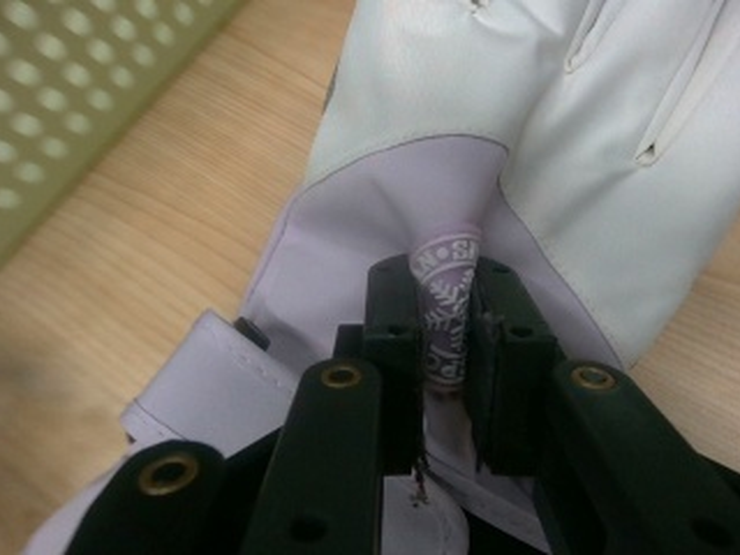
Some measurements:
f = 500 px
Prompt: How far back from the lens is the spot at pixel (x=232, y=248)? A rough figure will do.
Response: 0.22 m

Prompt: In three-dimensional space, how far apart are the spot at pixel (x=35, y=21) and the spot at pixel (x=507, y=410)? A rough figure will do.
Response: 0.22 m

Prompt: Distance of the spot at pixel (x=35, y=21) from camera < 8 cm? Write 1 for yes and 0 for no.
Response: 0

